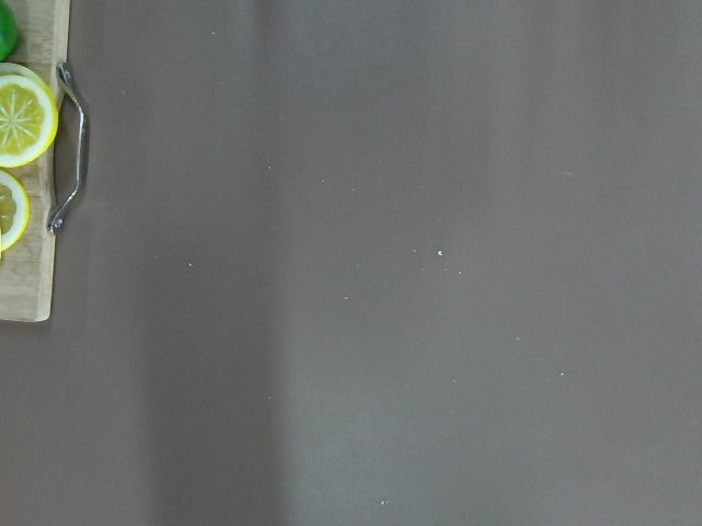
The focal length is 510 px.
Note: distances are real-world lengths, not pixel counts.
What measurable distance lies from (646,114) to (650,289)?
12.5 cm

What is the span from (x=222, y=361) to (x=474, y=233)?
7.86 inches

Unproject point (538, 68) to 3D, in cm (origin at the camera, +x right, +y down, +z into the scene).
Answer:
(13.2, -13.7, 35.9)

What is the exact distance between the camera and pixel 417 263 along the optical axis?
0.359m

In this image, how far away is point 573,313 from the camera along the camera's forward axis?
361 mm

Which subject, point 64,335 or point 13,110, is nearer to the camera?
point 13,110

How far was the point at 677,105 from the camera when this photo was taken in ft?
1.185

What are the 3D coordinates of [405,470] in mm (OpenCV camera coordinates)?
(38, 149, 360)

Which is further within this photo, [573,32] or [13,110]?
[573,32]

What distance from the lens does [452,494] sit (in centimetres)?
36.1

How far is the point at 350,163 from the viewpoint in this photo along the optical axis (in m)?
0.358

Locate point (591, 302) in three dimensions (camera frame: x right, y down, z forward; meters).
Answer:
(0.171, 0.030, 0.361)

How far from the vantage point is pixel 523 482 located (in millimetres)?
362

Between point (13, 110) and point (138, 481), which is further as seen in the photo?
point (138, 481)

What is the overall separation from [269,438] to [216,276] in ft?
0.396

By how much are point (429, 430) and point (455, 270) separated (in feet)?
0.378

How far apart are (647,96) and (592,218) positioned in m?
0.096

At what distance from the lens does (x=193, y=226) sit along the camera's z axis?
35.6cm

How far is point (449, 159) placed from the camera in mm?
359

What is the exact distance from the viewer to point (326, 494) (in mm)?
360

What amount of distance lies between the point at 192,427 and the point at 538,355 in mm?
250
